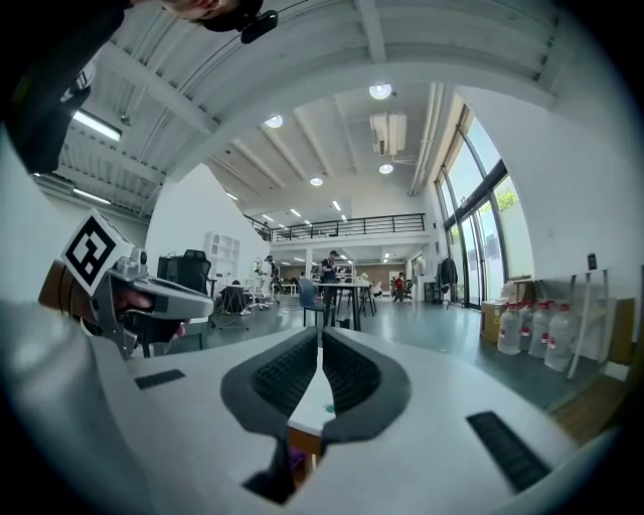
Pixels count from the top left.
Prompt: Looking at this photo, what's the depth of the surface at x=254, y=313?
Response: The surface at x=254, y=313 sits about 3.123 m away.

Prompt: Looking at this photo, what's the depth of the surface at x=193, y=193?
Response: The surface at x=193, y=193 sits about 2.828 m away.

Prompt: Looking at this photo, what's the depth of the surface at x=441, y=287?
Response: The surface at x=441, y=287 sits about 3.731 m away.

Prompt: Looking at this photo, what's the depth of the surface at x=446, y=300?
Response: The surface at x=446, y=300 sits about 3.870 m away.

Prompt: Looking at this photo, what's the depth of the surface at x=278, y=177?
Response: The surface at x=278, y=177 sits about 7.306 m away.

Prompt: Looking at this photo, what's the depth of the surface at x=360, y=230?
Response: The surface at x=360, y=230 sits about 6.498 m away.

